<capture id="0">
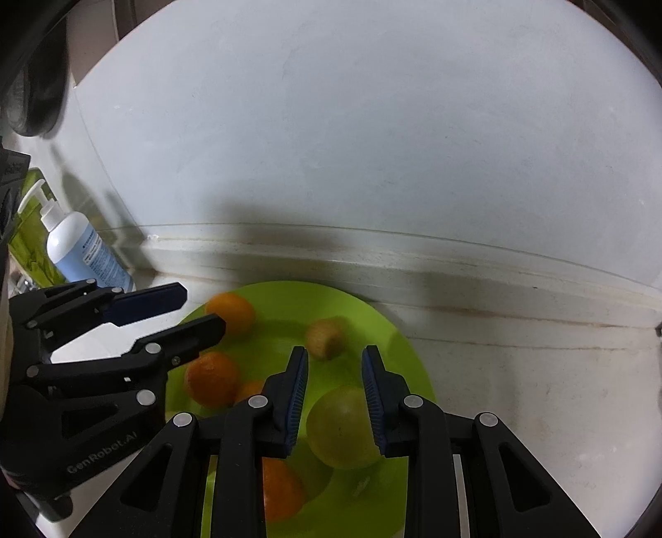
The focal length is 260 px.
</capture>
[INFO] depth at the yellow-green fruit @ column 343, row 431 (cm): 10.8
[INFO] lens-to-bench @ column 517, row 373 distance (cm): 15.6
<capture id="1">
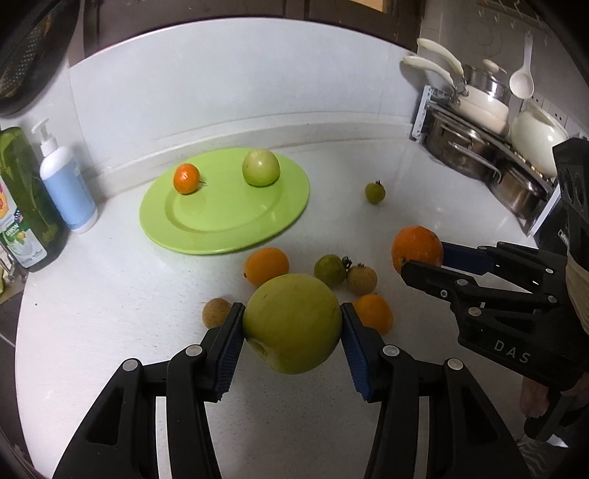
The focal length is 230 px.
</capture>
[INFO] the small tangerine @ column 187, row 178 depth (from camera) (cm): 25.3
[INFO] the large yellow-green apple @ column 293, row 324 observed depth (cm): 8.9
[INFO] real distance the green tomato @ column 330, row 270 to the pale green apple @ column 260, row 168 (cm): 15.8
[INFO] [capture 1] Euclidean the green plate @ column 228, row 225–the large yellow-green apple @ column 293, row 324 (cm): 17.5
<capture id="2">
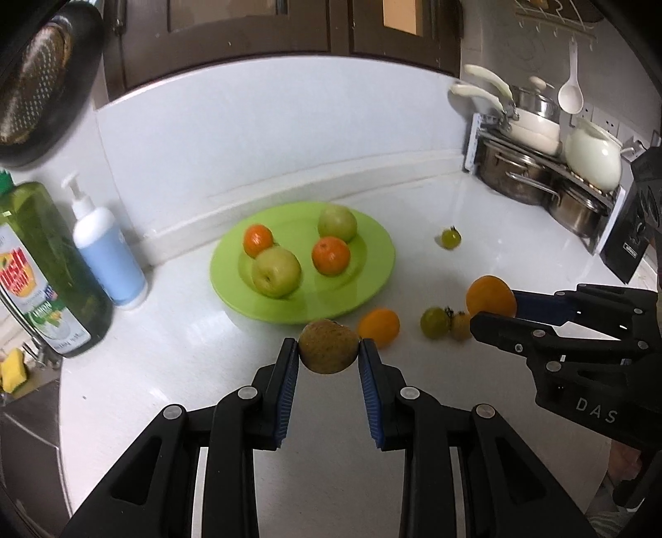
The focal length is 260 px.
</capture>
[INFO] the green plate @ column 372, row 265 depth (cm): 27.6
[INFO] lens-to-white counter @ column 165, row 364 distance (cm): 20.5
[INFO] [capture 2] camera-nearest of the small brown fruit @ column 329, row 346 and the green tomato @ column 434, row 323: small brown fruit
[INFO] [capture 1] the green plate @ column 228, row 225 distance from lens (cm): 23.8
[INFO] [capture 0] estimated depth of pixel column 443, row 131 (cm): 10.5
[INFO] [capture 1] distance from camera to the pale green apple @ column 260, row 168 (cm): 26.4
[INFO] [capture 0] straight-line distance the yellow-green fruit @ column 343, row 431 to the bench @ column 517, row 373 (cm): 14.9
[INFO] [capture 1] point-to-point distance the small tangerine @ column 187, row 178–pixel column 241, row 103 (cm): 16.5
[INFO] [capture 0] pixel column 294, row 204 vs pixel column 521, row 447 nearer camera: pixel column 521, row 447
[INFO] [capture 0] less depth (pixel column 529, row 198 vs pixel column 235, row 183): pixel column 529, row 198
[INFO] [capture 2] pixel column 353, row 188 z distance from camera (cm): 42.5
